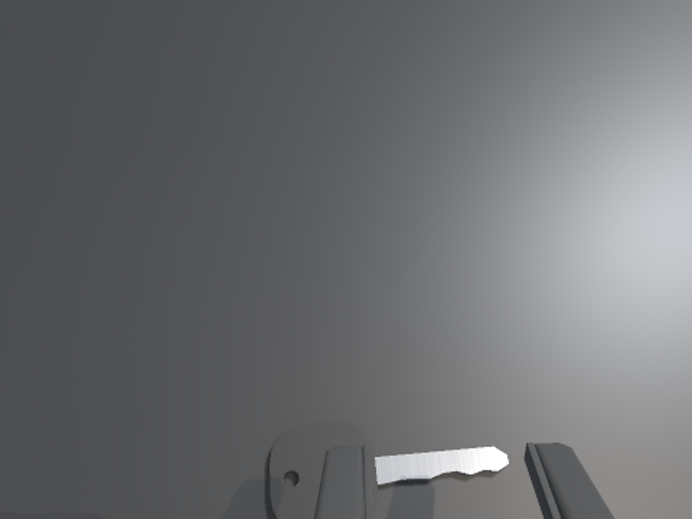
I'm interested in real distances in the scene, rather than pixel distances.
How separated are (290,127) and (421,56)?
55 mm

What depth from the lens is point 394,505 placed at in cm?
15.9

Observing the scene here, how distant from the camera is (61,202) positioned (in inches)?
7.95

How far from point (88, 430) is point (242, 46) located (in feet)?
0.463

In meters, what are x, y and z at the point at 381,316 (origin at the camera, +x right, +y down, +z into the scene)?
(0.010, 0.016, 0.181)

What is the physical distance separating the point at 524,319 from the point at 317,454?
0.069 meters

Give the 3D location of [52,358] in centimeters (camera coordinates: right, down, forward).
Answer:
(-8.3, 2.8, 17.9)

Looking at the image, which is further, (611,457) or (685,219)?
(685,219)

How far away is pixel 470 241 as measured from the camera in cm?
19.2

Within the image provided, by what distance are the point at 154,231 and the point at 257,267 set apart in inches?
1.39

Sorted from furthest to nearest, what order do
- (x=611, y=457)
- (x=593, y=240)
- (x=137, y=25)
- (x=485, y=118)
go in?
(x=137, y=25), (x=485, y=118), (x=593, y=240), (x=611, y=457)

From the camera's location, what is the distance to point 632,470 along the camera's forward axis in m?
0.161

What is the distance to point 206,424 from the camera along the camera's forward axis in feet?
0.555

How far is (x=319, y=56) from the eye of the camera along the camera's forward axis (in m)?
0.227

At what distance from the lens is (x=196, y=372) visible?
0.176m

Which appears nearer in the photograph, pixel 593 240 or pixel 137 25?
pixel 593 240

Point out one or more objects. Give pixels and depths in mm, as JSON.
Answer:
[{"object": "key", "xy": [317, 437], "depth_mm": 164}]

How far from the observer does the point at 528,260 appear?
188mm
